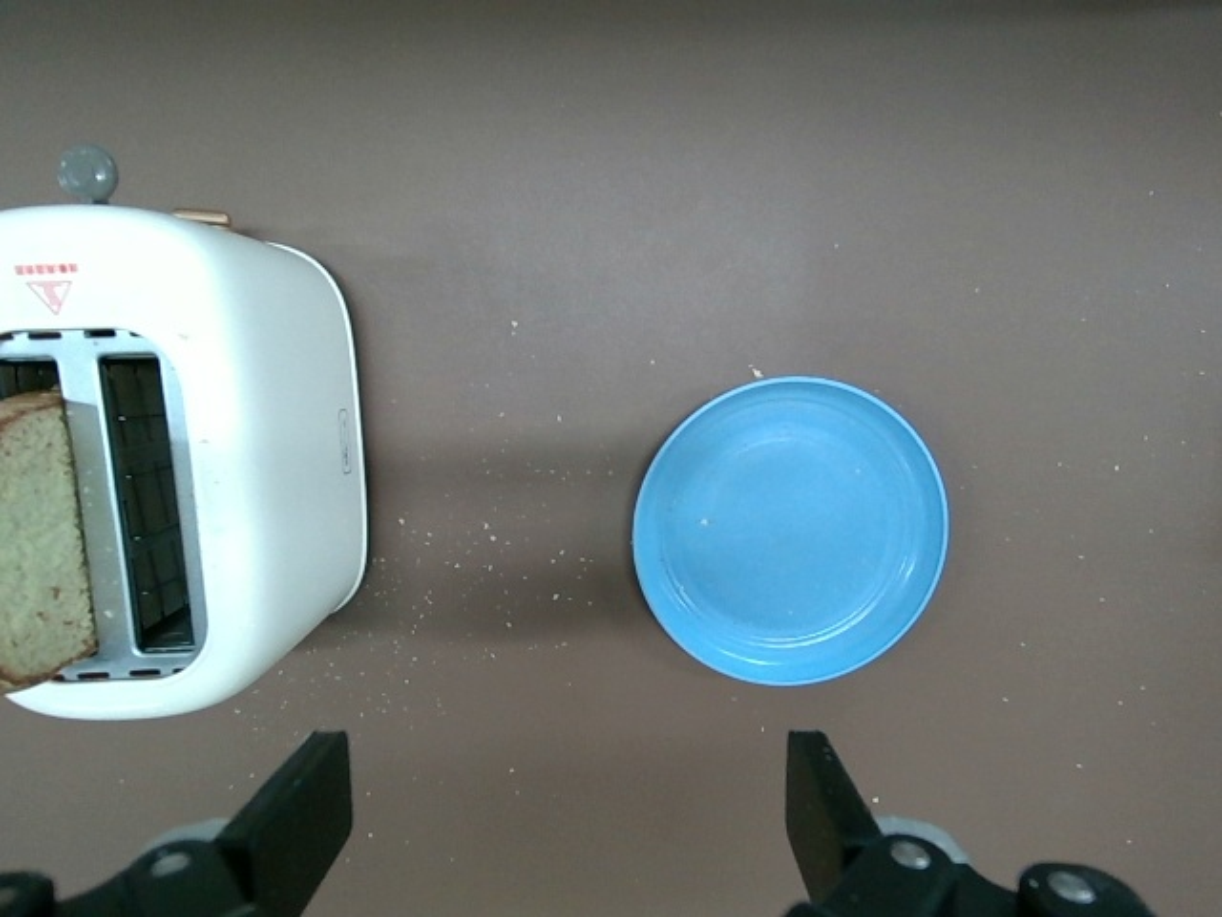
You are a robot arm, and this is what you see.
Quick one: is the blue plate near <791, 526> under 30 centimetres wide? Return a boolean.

True

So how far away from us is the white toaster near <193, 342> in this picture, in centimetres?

It's 29.8 centimetres away.

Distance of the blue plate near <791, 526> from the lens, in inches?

18.9 inches from the camera.

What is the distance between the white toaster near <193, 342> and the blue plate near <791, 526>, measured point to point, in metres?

Close to 0.349 metres.

